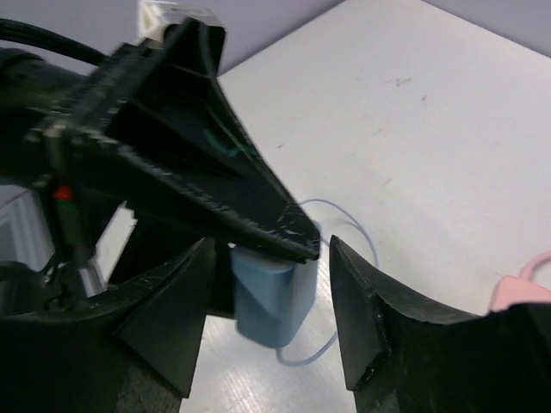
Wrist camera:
Where along the depth axis is the spot at <161, 394>, counting from the camera?
89 millimeters.
Tell me the distance from the camera to the spot at <511, 21>.
495 millimeters.
Quick one: the spot at <235, 68> or the spot at <480, 268>, which is farther out from the camera?
The spot at <235, 68>.
the depth at the spot at <335, 330>?
364 millimeters.
Camera distance of the spot at <264, 223>?
116 millimeters.
What's the distance from my viewpoint to the spot at <411, 299>?
82 millimeters.
How much distance lies between the spot at <235, 68> and the spot at <335, 330>, point to point?
494 millimeters.
